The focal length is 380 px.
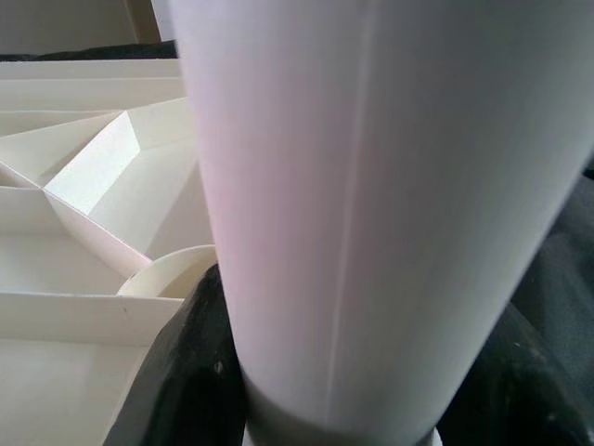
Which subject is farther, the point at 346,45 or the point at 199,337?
the point at 199,337

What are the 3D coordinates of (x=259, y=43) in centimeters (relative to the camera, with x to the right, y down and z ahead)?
(-0.4, -1.9, 4.0)

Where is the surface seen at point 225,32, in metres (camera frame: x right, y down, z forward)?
(-0.008, -0.021, 0.042)

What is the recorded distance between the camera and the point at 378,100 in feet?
0.13

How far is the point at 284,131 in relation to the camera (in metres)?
0.04

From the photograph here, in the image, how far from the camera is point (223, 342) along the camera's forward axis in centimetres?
6.1

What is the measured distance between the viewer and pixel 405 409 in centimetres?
5.6

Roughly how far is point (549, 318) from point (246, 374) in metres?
0.17

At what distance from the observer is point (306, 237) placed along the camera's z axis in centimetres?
4.9

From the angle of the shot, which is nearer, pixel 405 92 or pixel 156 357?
pixel 405 92

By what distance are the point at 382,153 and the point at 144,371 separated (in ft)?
0.17

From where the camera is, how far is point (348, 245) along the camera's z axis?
48 millimetres

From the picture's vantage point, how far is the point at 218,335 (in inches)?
2.40

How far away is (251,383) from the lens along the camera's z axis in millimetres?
62

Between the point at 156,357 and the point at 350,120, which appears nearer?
the point at 350,120

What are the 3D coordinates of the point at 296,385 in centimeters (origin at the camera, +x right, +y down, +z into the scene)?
(0.0, 2.5, 5.6)

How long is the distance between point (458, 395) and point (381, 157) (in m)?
0.04

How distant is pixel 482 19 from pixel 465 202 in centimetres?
1.9

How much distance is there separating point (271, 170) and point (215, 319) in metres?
0.03

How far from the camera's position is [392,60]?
0.120 ft
